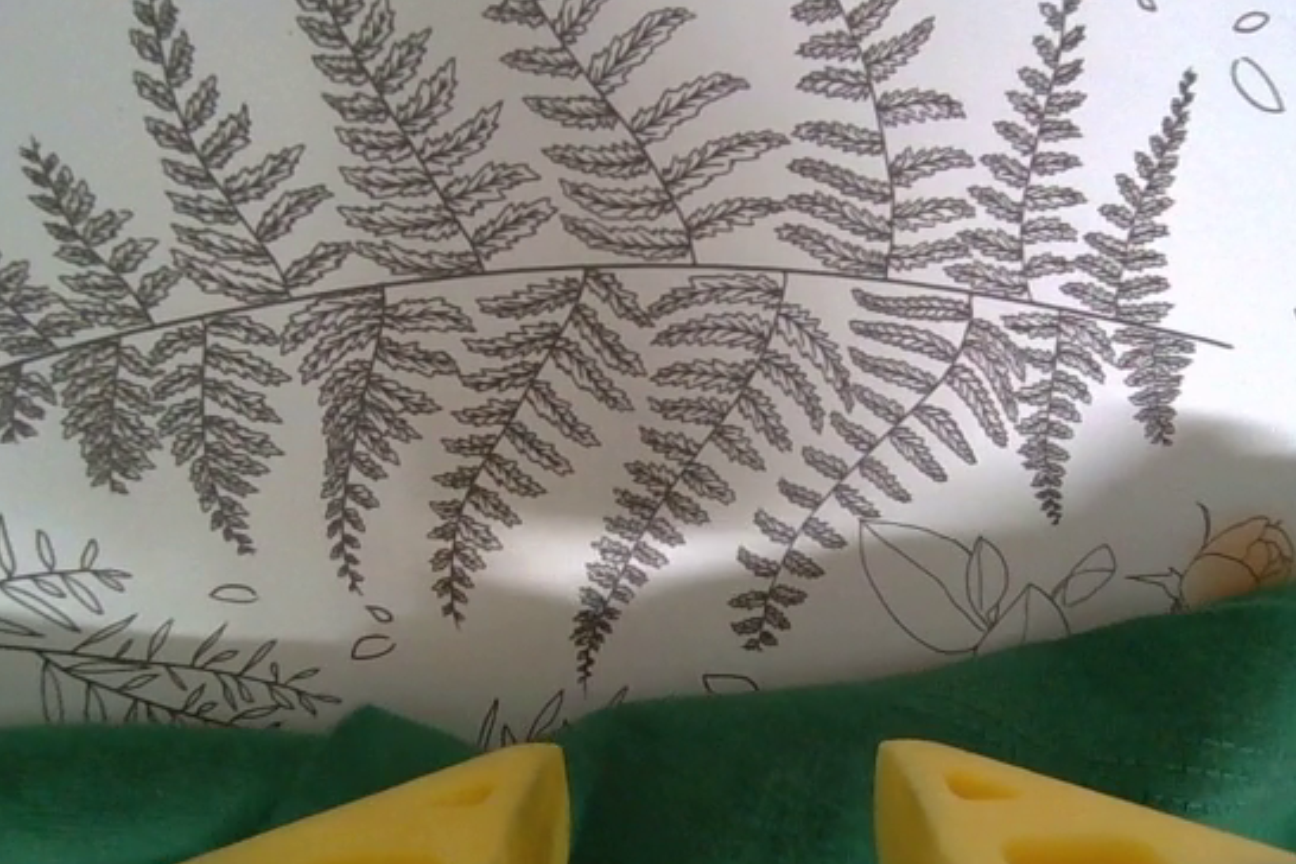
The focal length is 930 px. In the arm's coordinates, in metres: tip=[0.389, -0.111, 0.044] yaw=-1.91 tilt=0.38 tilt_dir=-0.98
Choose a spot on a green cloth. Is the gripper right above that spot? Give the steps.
Green cloth: at (1285, 718)
Where the gripper would land: (698, 732)
Gap right in the picture ≈ 0.066 m
Gap up in the picture ≈ -0.001 m
Picture right, in the arm's axes = (cos(yaw), sin(yaw)) = (cos(-1.91), sin(-1.91)) = (-0.333, -0.943)
Picture up, in the arm's axes = (-sin(yaw), cos(yaw)) = (0.943, -0.333)
Move = gap right · picture right + gap up · picture up = 0.066 · (-0.333, -0.943) + (-0.001) · (0.943, -0.333) = (-0.023, -0.062) m
Goal = tip + move = (0.389, -0.111) + (-0.023, -0.062) = (0.366, -0.173) m
Distance to move = √((-0.023)² + (-0.062)²) = 0.066 m
Lined up (within 0.02 m)? 0.066 ≥ 0.02, so no
